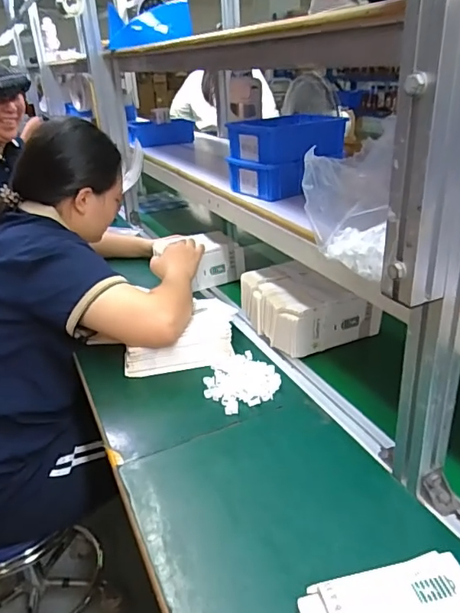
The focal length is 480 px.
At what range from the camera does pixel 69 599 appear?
110.7cm

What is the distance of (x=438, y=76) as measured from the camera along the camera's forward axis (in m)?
0.35

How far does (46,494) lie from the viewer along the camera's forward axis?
0.88 metres

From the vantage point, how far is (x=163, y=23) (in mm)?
1436

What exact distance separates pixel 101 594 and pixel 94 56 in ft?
4.39

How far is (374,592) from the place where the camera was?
429 millimetres

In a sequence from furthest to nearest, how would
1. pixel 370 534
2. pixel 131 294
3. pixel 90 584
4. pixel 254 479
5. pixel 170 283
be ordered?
pixel 90 584 → pixel 170 283 → pixel 131 294 → pixel 254 479 → pixel 370 534

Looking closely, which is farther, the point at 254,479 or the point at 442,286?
the point at 254,479

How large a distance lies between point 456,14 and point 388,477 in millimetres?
476

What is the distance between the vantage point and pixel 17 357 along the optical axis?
858 mm

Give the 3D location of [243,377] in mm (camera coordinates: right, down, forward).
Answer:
(21, 111, 760)

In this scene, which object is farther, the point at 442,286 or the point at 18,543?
the point at 18,543

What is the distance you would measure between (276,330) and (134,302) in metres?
0.24

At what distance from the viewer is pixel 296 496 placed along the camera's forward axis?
554 millimetres

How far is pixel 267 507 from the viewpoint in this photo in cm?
54.5

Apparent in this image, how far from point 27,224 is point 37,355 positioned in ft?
0.77

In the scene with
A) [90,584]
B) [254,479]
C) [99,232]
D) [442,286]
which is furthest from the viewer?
[90,584]

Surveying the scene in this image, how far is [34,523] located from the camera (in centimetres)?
90.3

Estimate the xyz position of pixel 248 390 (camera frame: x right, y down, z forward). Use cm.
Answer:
(2.8, 12.8, 73.3)

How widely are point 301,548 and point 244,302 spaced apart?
0.49 metres

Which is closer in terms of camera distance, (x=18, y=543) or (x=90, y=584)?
(x=18, y=543)

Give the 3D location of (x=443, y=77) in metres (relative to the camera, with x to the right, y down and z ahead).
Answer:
(0.155, -0.166, 0.352)

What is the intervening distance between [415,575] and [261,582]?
14.3 cm
